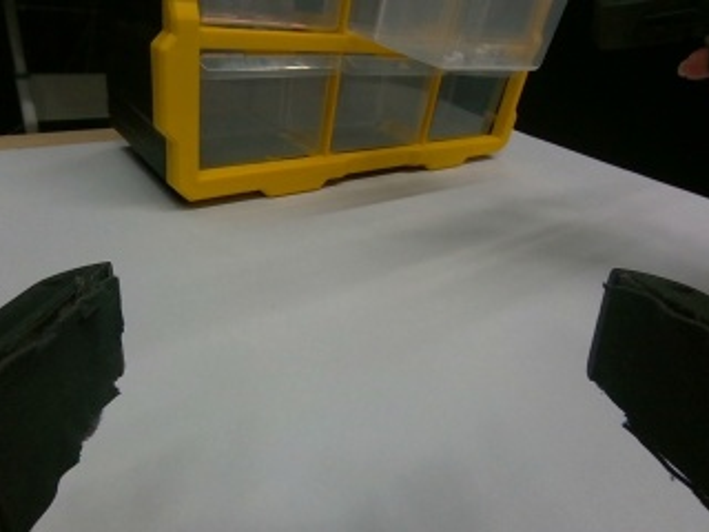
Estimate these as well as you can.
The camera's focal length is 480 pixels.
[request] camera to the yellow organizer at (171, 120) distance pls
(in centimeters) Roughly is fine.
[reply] around 30 cm
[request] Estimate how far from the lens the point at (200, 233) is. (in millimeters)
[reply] around 314 mm
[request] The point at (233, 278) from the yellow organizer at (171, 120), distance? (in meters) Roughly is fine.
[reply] around 0.11 m
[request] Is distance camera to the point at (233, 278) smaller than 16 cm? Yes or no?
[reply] no
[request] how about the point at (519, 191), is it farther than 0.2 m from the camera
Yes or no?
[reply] yes
